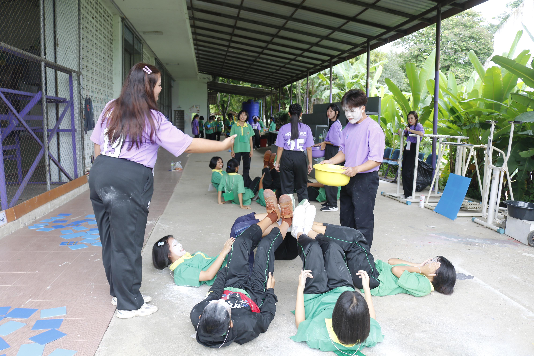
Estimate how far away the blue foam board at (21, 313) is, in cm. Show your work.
Endpoints: (4, 316), (37, 309)
Real span ≈ 24.8 cm
Apparent span = sqrt((37 - 4)^2 + (316 - 309)^2) = 34 px
Focal length ≈ 370 px
Depth = focal length * real span / apparent span = 370 * 24.8 / 34 = 269.9 cm
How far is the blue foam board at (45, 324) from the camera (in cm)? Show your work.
Endpoints: (33, 325), (61, 323)
Real span ≈ 19.4 cm
Apparent span = sqrt((61 - 33)^2 + (325 - 323)^2) = 28 px
Depth = focal length * real span / apparent span = 370 * 19.4 / 28 = 256.4 cm
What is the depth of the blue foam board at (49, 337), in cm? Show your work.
Endpoints: (28, 338), (66, 334)
Real span ≈ 25.1 cm
Apparent span = sqrt((66 - 28)^2 + (338 - 334)^2) = 38 px
Depth = focal length * real span / apparent span = 370 * 25.1 / 38 = 244.4 cm
